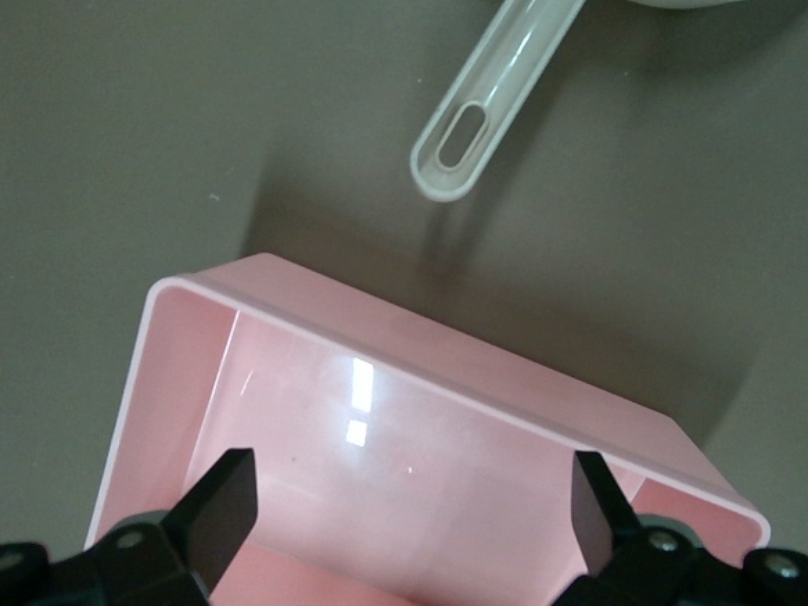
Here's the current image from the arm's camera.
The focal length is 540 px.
Question: The pink plastic bin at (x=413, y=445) — how far ahead of the fingertips along the approach axis? Report lengths in centimeters. No need to be exact.
Answer: 20 cm forward.

Question: How far past the fingertips, in the pointing direction, is the handle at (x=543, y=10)? Report lengths in centimeters. No need to be exact.
Answer: 8 cm along the approach axis.

Question: What would it take, sideways and vertically, for the arm to point at the handle? Report lengths in centimeters. No need to be exact.
Answer: Jog 5 cm to the right and 17 cm up.

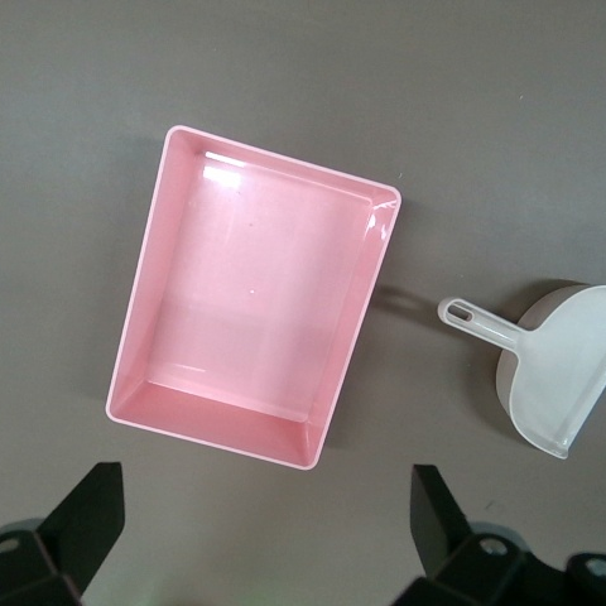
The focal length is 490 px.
Question: The handle — how far ahead of the fingertips along the approach axis? Report lengths in centimeters. No need to be exact.
Answer: 38 cm forward.

Question: What would it take, sideways and vertically, for the arm to point at the handle? Report lengths in centimeters. No need to be exact.
Answer: Jog 21 cm to the right and 1 cm up.

